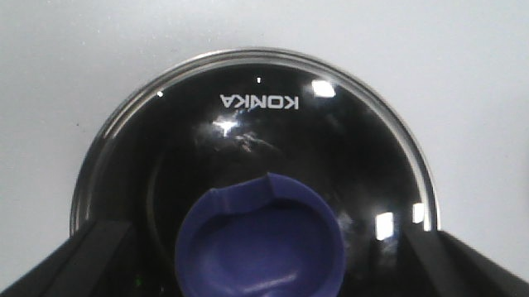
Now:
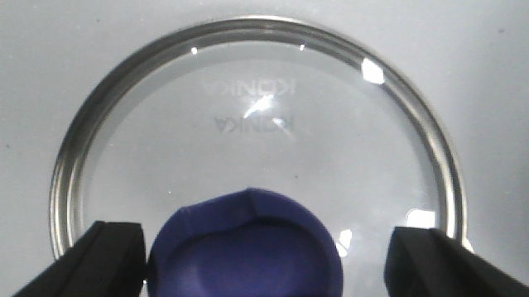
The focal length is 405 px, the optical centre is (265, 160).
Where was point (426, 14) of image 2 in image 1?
[32, 120]
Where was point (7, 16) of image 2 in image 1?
out of view
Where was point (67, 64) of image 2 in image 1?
out of view
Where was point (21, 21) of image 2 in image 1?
out of view
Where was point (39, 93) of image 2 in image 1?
out of view
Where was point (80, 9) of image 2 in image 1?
out of view
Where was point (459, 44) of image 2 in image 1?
[56, 133]
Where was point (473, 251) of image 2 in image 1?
hidden
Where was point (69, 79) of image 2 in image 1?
out of view
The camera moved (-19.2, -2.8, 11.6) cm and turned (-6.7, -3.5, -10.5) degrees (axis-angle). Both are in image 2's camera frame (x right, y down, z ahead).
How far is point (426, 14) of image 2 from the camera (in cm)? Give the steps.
Match in image 1: (32, 120)
Lens distortion: small
With the camera's turn undone = (32, 120) rotated by (6.7, 3.5, 10.5) degrees = (74, 34)
Disparity in x = 74 - 426 = -352 px
Pixels from centre = 74 - 265 = -191 px
Depth = (focal length · move right - pixels from centre · move ahead) / disparity = (405 · (-19.2) - (-191) · 11.6) / (-352) = (-7776 - (-2215.6)) / (-352) = -5560.4 / (-352) = 15.8 cm
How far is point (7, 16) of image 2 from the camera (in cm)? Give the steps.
Match in image 1: out of view, so can't triangulate
Depth by eye ≈ 17.1 cm
